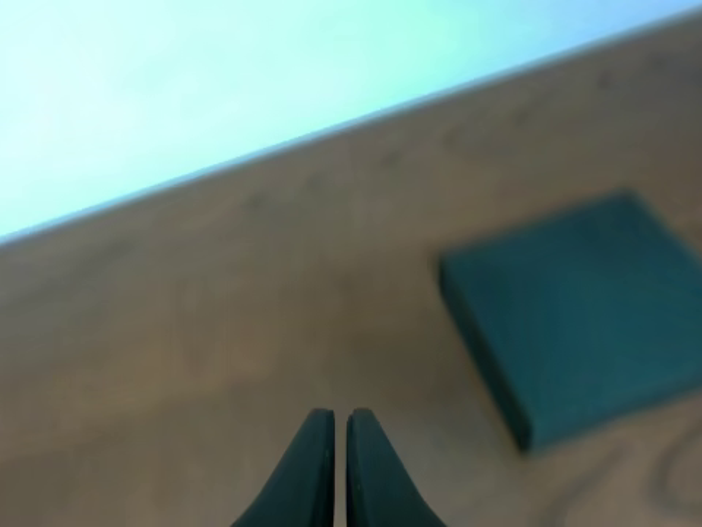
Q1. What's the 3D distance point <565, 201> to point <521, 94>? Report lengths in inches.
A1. 8.4in

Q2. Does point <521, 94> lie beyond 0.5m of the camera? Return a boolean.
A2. true

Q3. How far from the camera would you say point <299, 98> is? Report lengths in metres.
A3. 0.691m

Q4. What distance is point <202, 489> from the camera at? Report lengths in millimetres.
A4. 449mm

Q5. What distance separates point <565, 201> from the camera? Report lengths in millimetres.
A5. 576mm

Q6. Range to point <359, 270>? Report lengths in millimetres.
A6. 566mm

